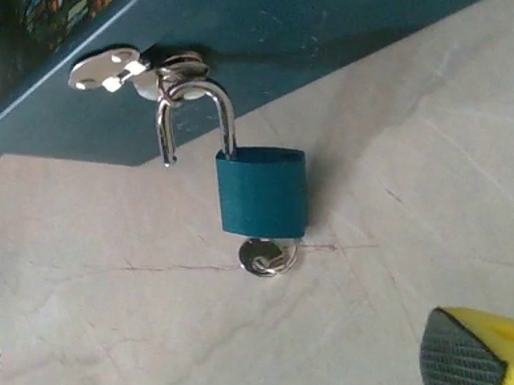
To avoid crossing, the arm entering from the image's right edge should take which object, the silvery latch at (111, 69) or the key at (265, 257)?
the key
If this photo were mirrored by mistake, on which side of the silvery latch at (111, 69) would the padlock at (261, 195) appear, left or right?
left
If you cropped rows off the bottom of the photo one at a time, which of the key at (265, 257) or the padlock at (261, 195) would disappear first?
the key
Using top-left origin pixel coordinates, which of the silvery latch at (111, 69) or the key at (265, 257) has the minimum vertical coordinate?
the silvery latch
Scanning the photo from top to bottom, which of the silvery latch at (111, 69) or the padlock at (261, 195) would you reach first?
the silvery latch
